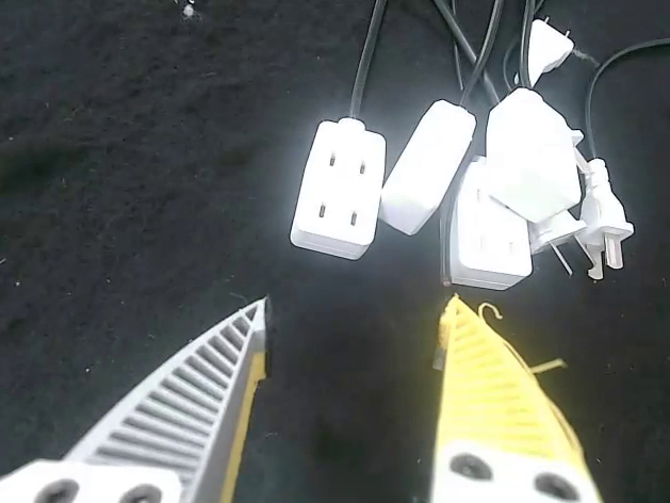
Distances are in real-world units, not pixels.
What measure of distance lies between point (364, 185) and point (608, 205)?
0.105 meters

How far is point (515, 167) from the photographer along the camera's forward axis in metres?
0.180

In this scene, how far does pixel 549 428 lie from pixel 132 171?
16.4 centimetres

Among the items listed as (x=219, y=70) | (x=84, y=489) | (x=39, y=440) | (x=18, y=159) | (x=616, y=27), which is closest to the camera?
(x=84, y=489)

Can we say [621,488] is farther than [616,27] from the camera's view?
No

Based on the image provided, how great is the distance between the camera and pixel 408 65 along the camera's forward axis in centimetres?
22.6

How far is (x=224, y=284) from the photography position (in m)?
0.180

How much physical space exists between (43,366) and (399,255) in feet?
0.442

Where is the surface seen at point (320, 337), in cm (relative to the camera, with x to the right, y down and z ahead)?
(-0.6, 3.2, 18.1)

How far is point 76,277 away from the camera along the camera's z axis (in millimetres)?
171

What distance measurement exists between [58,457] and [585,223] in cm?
21.2

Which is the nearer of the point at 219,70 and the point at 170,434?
the point at 170,434

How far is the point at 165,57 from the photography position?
20.2 cm

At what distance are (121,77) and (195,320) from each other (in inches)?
4.13

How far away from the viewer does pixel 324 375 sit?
0.178 metres

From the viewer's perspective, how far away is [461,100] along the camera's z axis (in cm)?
22.1

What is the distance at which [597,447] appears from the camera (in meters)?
0.189

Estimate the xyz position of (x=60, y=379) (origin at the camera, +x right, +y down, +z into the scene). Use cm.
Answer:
(-9.2, 4.3, 16.1)

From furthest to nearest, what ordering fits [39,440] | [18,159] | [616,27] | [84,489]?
[616,27], [18,159], [39,440], [84,489]

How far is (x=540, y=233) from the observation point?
20.2 cm

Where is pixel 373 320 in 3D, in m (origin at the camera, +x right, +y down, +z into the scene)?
(0.015, 0.026, 0.187)

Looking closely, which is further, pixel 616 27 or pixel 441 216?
pixel 616 27
